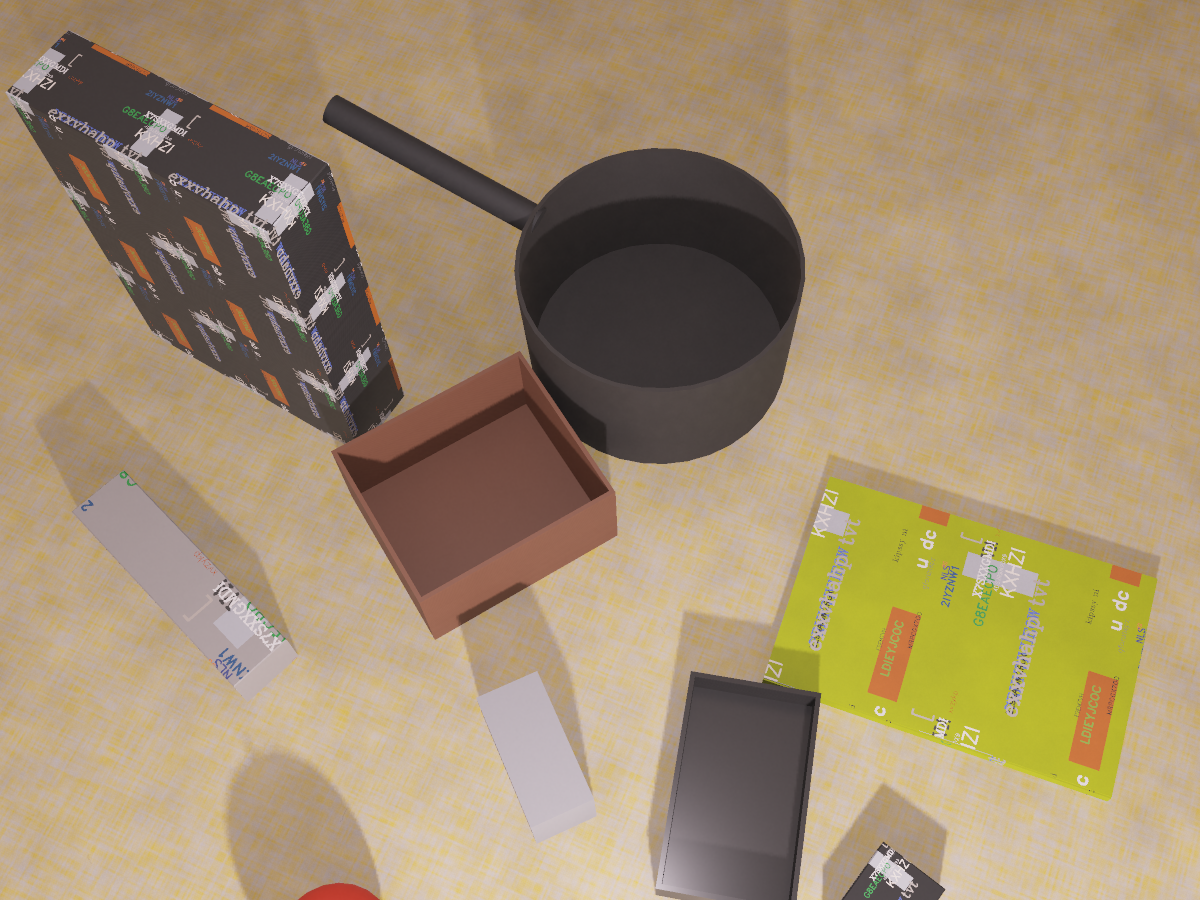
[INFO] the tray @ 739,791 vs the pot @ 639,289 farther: The pot
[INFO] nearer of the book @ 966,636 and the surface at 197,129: The surface at 197,129
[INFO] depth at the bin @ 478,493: 101.1 centimeters
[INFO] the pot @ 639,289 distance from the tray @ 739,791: 39.2 centimeters
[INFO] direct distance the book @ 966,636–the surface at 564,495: 29.6 centimeters
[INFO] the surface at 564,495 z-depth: 100.9 centimeters
